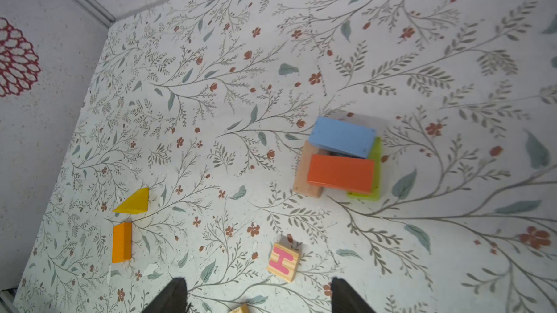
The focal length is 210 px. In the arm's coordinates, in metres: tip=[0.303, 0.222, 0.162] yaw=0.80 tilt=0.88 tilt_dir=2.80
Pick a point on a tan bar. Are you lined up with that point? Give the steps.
Tan bar: at (302, 180)
Spot straight below the gripper: (319, 263)
Error right in the picture ≈ -0.009 m
Error up in the picture ≈ 0.084 m
Picture right, in the arm's axes = (cos(yaw), sin(yaw)) = (cos(0.80), sin(0.80)) = (0.697, 0.717)
Picture up, in the arm's axes = (-sin(yaw), cos(yaw)) = (-0.717, 0.697)
Move = error right · picture right + error up · picture up = -0.009 · (0.697, 0.717) + 0.084 · (-0.717, 0.697) = (-0.067, 0.052) m
New position = tip + move = (0.303, 0.222) + (-0.067, 0.052) = (0.236, 0.274) m
Distance to move = √((-0.067)² + 0.052²) = 0.085 m
Lined up (within 0.02 m)? 0.085 ≥ 0.02, so no
